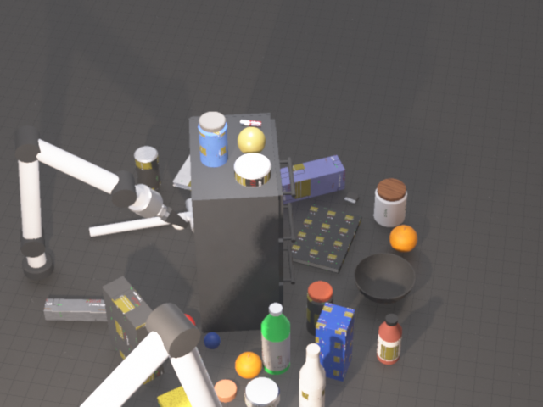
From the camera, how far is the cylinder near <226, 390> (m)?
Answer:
2.96 metres
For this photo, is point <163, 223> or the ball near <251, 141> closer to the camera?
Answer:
the ball near <251, 141>
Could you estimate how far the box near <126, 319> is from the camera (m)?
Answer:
2.87 metres
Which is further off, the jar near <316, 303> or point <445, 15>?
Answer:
point <445, 15>
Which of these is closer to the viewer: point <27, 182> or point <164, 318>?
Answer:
point <164, 318>
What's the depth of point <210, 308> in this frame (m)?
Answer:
3.04 metres
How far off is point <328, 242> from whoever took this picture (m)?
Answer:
3.31 metres
